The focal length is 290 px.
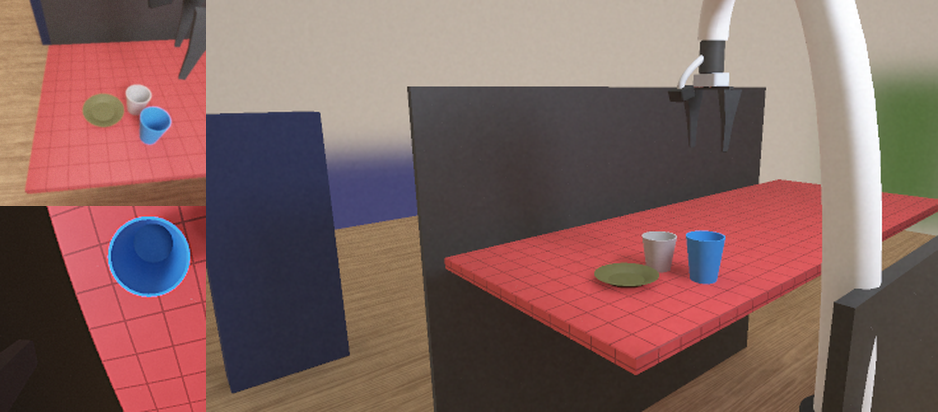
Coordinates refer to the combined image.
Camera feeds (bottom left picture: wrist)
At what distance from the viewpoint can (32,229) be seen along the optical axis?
0.905 metres

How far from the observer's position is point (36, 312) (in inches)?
32.78

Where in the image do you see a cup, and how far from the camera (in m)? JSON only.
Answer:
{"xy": [148, 256], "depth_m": 0.374}

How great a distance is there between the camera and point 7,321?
0.691 m

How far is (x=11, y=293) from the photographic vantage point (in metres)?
0.732
